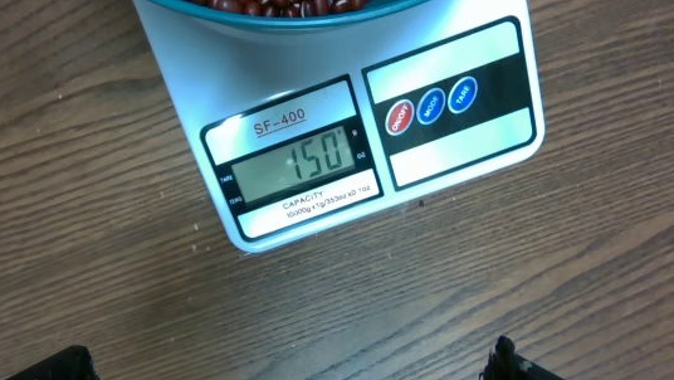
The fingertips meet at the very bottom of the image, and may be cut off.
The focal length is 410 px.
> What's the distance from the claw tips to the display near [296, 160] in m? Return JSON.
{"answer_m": 0.106}
